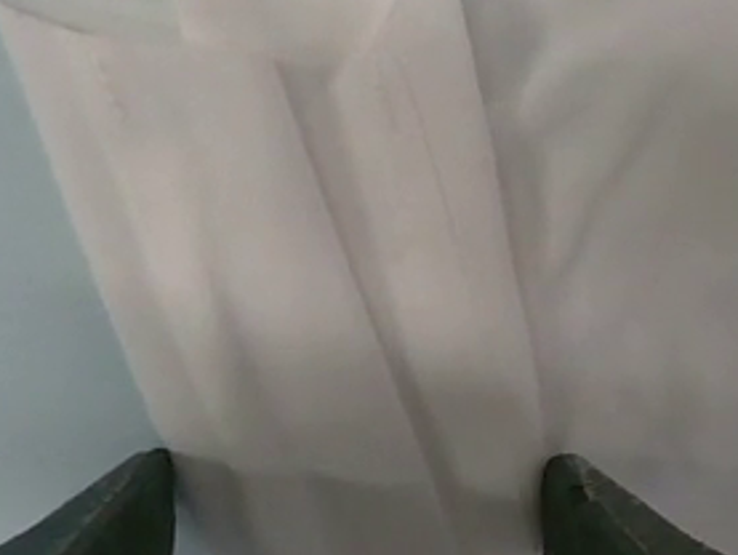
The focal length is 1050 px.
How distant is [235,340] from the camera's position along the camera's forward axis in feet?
0.472

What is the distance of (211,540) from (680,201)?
8.2cm

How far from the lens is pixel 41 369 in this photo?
14.7 cm

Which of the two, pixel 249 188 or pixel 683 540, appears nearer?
pixel 683 540

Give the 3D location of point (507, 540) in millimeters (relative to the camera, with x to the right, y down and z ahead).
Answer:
(20, 39, 152)

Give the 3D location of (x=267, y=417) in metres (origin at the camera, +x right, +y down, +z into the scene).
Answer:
(-0.014, 0.020, 0.146)

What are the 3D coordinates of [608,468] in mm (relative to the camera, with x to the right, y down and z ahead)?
(35, 28, 150)

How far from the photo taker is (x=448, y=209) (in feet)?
0.459

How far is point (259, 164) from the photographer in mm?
138

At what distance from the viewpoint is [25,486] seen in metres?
0.152

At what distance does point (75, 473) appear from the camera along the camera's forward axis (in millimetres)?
152

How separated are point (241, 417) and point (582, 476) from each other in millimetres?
48

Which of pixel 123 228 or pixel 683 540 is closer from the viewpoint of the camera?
pixel 683 540

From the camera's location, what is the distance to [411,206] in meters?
0.140

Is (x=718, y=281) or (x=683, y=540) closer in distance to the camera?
(x=683, y=540)

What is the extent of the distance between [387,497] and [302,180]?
1.84 inches

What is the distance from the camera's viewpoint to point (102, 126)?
0.138 meters

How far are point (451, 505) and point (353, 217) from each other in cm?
4.5

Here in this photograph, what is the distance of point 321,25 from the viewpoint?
0.438ft

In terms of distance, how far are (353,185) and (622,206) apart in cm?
3.6

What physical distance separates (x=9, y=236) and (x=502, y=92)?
6.9 centimetres
